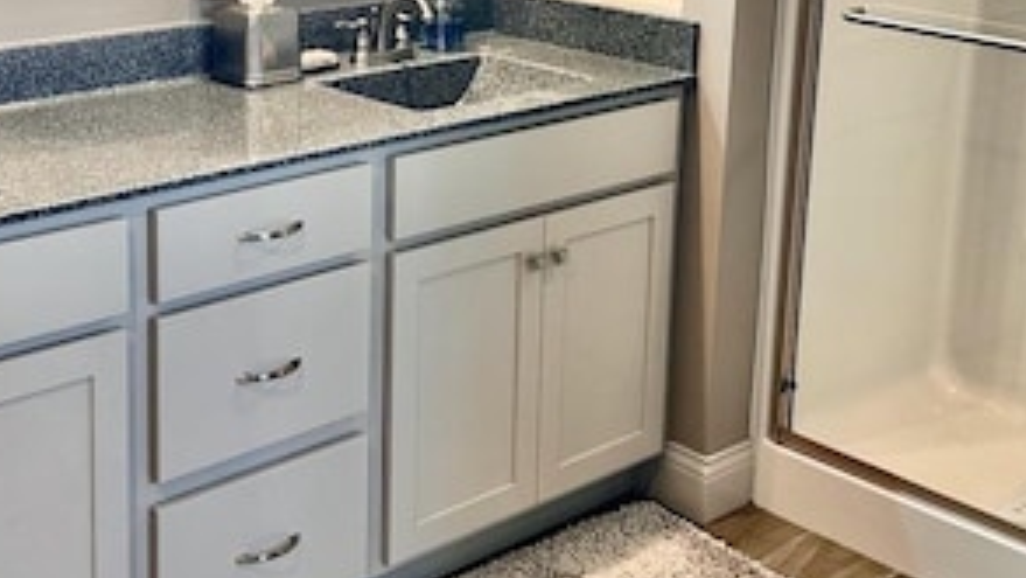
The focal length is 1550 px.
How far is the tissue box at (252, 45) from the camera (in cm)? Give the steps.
Opposite edges: (203, 45), (301, 45)
True size ≈ 17.9 cm
Size in the image = 301 − 203 = 98 px
Distance = focal length × true size ÷ size in the image = 1550 × 17.9 ÷ 98 = 283.1 cm
